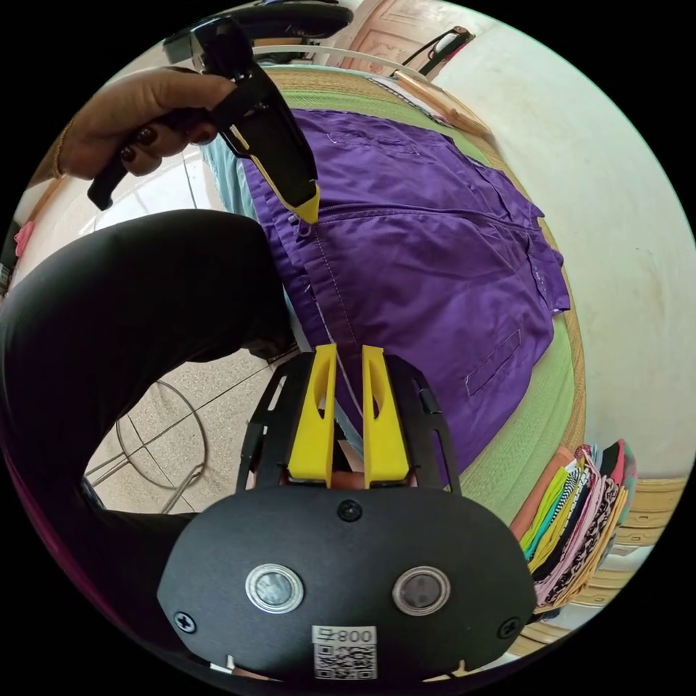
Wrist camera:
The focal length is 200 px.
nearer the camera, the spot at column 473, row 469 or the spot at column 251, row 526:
The spot at column 251, row 526.
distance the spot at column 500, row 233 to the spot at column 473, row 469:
19.3 inches.
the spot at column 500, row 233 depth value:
13.3 inches.
